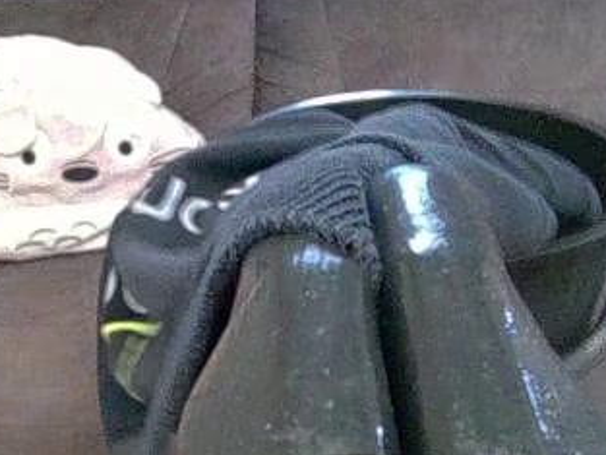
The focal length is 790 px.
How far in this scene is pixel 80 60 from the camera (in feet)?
3.396

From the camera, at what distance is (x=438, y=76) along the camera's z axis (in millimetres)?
1156

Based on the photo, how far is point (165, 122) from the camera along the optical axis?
38.40 inches

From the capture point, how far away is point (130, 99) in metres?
0.955

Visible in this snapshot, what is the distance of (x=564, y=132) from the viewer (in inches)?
24.01

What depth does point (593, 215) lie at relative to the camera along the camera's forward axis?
1.514 ft

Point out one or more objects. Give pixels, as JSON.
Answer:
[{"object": "black garment", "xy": [272, 198]}]

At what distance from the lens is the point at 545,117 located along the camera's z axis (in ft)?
2.047

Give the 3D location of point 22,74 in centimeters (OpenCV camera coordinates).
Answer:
(-37.0, -20.2, 102.9)

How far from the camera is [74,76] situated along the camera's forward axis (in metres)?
0.954

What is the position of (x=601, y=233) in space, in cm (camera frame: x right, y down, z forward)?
(15.7, 0.3, 42.7)
